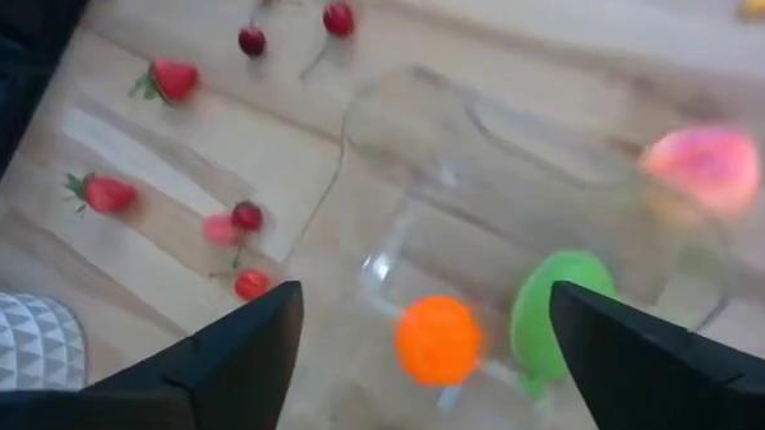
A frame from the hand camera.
lateral and vertical fingertip move to the cherry near column 252, row 36 (m; use signs: + is right and down) = (-0.127, -0.083)
end effector to the cherry near column 252, row 36 axial (m) = 0.267
